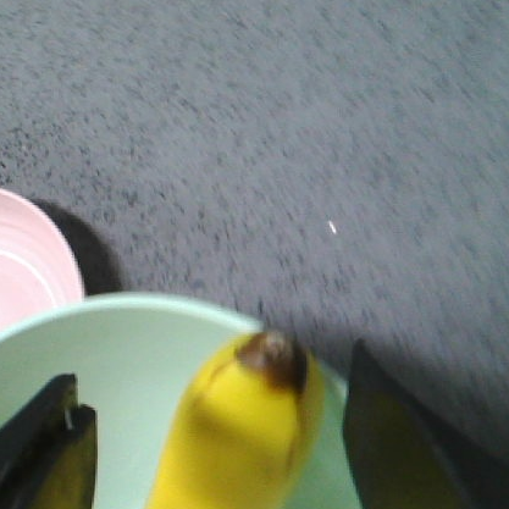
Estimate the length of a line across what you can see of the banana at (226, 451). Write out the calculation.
Physical size ≈ 3.5 cm
Edges: (168, 432), (298, 475)
Size in pixels = √((298 − 168)² + (475 − 432)²) = 137 px
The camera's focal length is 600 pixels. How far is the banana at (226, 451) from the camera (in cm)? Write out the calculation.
Depth = focal length × physical size ÷ size in pixels = 600 × 3.5 ÷ 137 = 15.3 cm
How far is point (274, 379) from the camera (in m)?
0.14
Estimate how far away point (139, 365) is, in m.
0.22
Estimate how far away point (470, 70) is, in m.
0.28
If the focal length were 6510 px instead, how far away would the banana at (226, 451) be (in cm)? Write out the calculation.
Depth = focal length × physical size ÷ size in pixels = 6510 × 3.5 ÷ 137 = 166.3 cm
